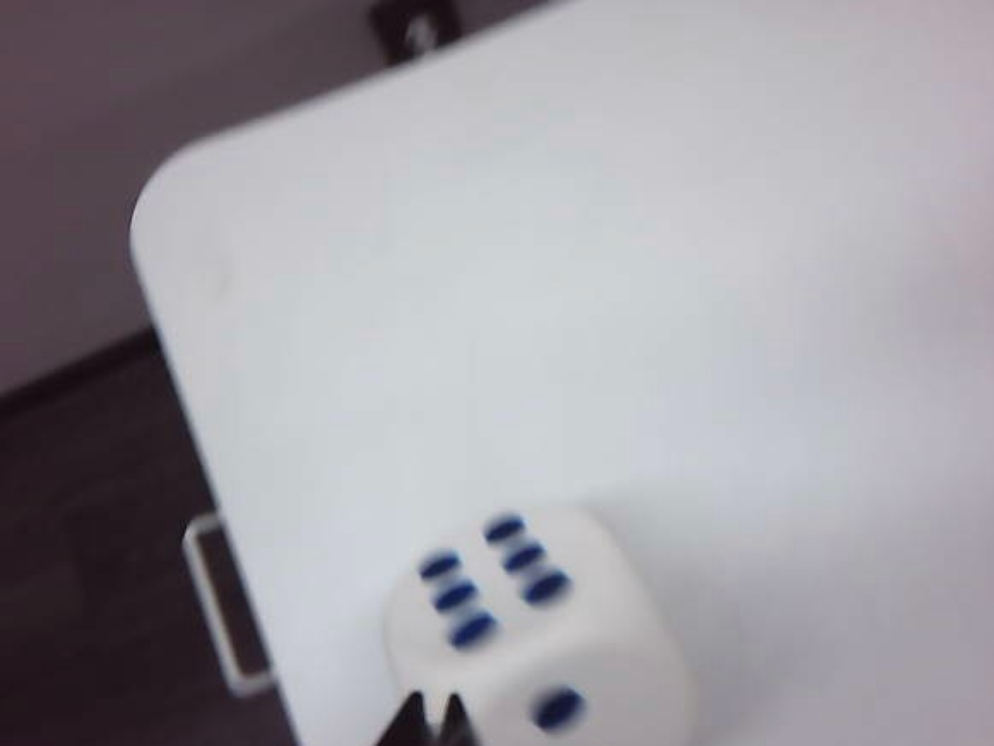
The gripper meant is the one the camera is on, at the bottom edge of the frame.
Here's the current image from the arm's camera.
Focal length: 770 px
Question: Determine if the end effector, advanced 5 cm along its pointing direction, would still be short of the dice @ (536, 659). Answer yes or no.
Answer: Yes

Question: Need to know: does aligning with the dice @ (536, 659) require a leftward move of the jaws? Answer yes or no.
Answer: No

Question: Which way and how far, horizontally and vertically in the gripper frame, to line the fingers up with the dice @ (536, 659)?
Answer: 1.6 cm to the right, 7.9 cm down

